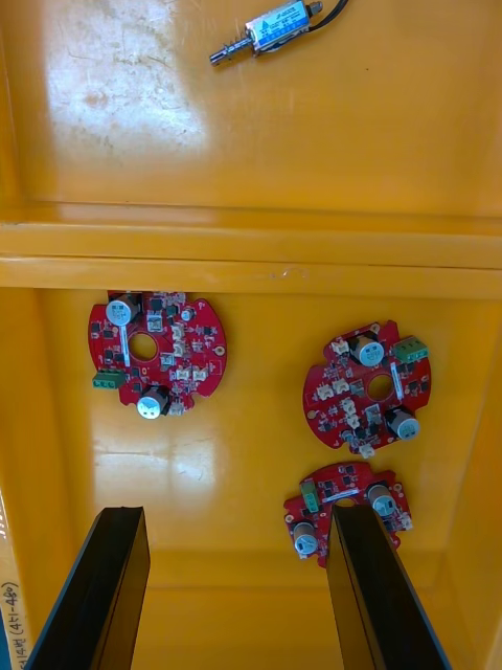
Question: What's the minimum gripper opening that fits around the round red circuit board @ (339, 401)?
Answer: It measures about 3.5 inches.

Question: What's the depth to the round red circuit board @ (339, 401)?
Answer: Close to 10.6 inches.

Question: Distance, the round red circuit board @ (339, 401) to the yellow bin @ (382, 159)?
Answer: Around 5.9 inches, point to point.

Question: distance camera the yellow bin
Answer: 9.3 inches.

